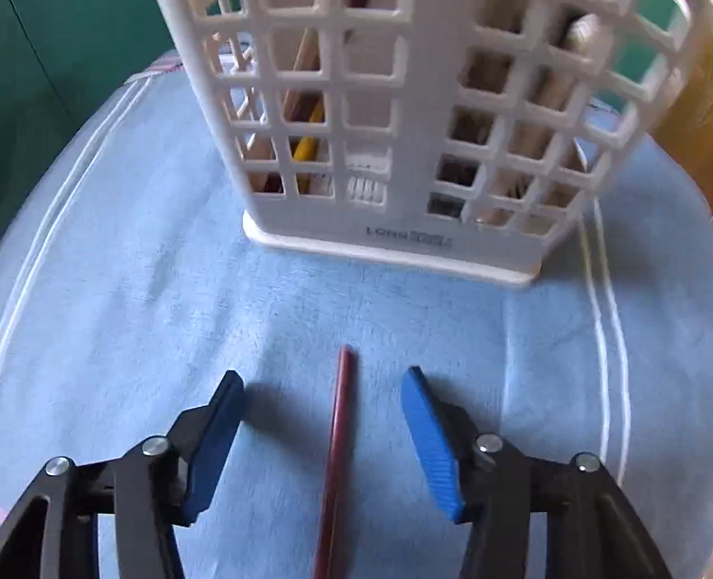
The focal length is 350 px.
Question: How far away does the white lattice utensil basket at pixel (x=398, y=236) sit from the point where this was shot (centimeters)? Reply in plain English.
Answer: In camera coordinates, the white lattice utensil basket at pixel (x=398, y=236) has a depth of 12.7 cm.

Question: How far away does the spot at (x=196, y=220) sit from the point where this was shot (centimeters)? Reply in plain English.
Answer: In camera coordinates, the spot at (x=196, y=220) has a depth of 16.1 cm.

Question: How far away does the dark red chopstick at pixel (x=337, y=460) sit from the point where this was shot (centimeters)? Reply in plain English.
Answer: In camera coordinates, the dark red chopstick at pixel (x=337, y=460) has a depth of 11.5 cm.

Question: How far away does the spot at (x=402, y=467) sit from the point where this was shot (centimeters)? Reply in plain English.
Answer: In camera coordinates, the spot at (x=402, y=467) has a depth of 11.7 cm.

Question: How far away does the blue towel at pixel (x=529, y=374) sit from the point where this was shot (centimeters)? Reply in plain English.
Answer: In camera coordinates, the blue towel at pixel (x=529, y=374) has a depth of 13.1 cm.

Question: How far away does the spot at (x=553, y=347) sit from the point where this was shot (centimeters)? Reply in plain English.
Answer: In camera coordinates, the spot at (x=553, y=347) has a depth of 13.6 cm.

